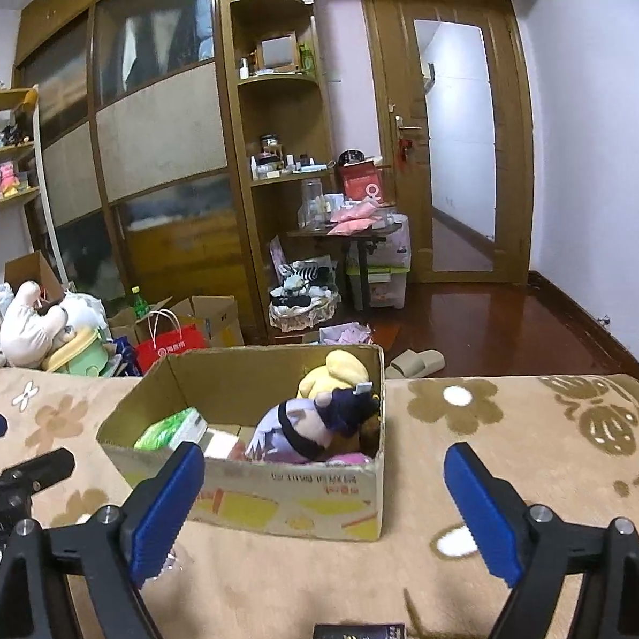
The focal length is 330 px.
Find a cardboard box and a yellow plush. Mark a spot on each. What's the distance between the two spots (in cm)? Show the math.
Cardboard box: pixel (315, 501), depth ~ 22.0 cm
Yellow plush: pixel (342, 370), depth ~ 29.8 cm
Offset in the image plane ~ 9.3 cm
Depth offset = 29.8 - 22.0 = 7.8 cm
Straight-line distance = sqrt(offset in the image plane**2 + depth offset**2) = sqrt(9.3**2 + 7.8**2) = 12.1 cm
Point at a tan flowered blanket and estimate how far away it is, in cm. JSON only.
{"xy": [592, 448], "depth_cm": 26.7}
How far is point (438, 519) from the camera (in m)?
0.255
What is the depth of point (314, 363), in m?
0.328
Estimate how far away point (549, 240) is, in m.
1.531
